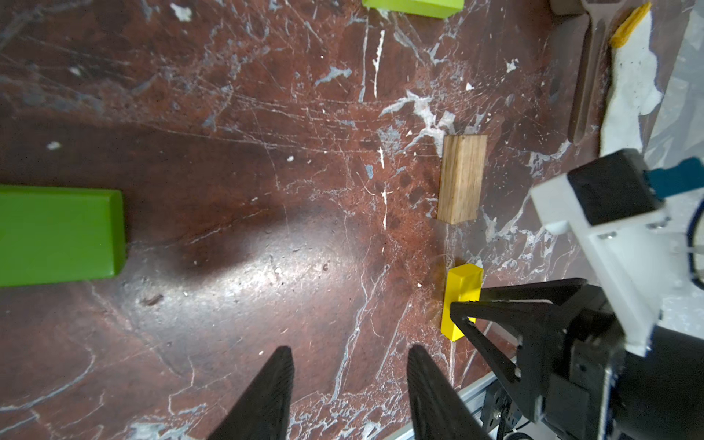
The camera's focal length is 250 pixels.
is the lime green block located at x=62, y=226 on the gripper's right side No.
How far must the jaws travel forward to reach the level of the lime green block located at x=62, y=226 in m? 0.010 m.
